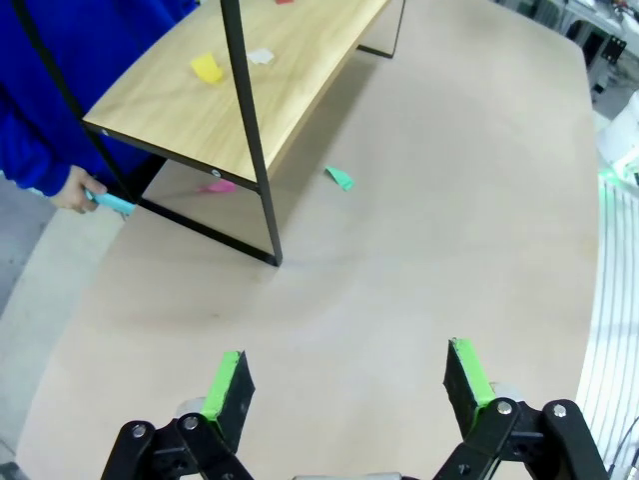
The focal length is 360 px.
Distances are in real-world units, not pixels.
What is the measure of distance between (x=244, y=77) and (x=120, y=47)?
1.378 feet

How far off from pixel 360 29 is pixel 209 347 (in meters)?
0.36

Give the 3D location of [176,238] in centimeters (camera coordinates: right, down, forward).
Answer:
(-17.3, -1.0, 40.2)

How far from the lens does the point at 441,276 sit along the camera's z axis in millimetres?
394

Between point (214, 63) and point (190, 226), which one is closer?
point (214, 63)

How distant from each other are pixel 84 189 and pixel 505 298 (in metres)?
0.68

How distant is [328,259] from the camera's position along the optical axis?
15.63 inches

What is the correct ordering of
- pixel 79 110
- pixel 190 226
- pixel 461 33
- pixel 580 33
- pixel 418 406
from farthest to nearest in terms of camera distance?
pixel 580 33, pixel 461 33, pixel 190 226, pixel 418 406, pixel 79 110

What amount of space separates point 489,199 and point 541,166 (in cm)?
12.7

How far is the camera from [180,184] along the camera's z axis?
431 millimetres

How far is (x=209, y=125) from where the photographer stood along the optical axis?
0.27 m

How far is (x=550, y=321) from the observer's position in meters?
0.37

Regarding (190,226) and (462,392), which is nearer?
(462,392)

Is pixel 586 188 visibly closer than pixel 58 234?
Yes

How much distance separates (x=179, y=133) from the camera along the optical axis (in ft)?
0.86

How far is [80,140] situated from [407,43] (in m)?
0.58

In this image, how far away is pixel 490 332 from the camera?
369mm

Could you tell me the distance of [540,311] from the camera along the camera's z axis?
37.8cm

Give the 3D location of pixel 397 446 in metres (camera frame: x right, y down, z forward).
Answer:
(0.074, 0.199, 0.320)

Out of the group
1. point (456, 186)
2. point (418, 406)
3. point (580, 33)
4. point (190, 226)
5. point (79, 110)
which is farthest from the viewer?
point (580, 33)

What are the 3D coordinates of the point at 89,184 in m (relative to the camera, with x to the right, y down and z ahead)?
(-0.408, -0.108, 0.533)

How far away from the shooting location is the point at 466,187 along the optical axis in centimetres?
44.2

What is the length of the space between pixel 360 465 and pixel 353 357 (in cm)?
11.2
